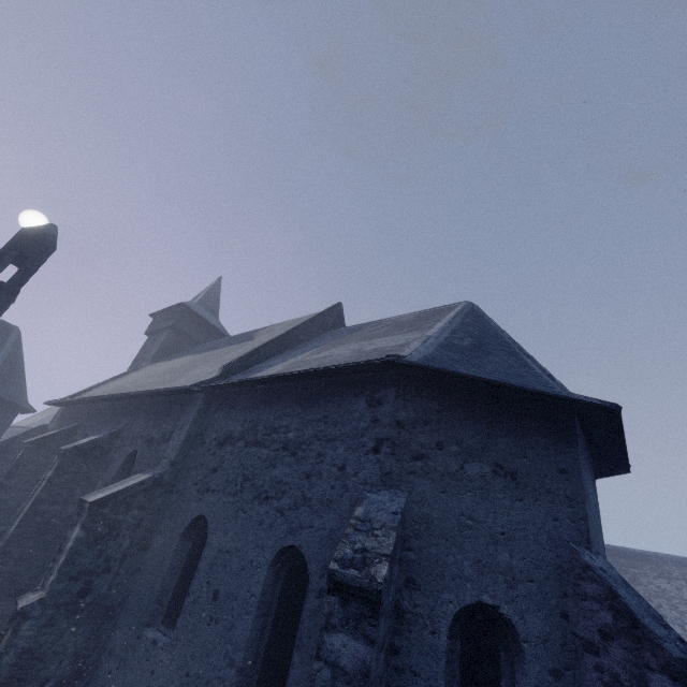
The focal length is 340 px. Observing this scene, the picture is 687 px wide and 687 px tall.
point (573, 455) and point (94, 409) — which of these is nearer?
point (573, 455)

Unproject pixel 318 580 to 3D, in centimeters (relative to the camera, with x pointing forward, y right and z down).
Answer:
(525, -39, 361)

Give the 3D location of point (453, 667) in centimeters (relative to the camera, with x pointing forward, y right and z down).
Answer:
(452, 145, 426)

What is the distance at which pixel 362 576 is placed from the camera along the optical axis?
3977 mm

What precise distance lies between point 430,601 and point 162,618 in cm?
562

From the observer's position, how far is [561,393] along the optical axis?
6.54 meters

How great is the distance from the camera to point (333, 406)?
701cm

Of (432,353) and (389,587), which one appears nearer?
(389,587)

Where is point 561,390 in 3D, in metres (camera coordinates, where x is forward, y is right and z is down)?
(6.64, 4.22, 0.90)

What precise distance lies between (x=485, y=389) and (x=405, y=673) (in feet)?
14.2

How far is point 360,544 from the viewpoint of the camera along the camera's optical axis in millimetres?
4438

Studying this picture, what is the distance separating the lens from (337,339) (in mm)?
11484

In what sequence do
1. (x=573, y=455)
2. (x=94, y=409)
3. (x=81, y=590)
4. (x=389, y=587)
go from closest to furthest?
(x=389, y=587), (x=573, y=455), (x=81, y=590), (x=94, y=409)

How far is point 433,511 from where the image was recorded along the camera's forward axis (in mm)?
5359

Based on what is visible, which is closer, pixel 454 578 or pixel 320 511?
pixel 454 578

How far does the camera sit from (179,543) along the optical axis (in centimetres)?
757

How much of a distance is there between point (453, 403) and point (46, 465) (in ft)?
51.4

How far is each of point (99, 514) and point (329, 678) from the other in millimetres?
6408

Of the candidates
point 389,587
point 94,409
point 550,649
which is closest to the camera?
point 389,587

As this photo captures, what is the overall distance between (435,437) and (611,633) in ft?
10.4

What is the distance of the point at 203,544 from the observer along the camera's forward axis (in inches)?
289

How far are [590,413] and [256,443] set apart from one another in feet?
22.0

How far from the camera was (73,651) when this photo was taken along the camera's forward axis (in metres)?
6.77
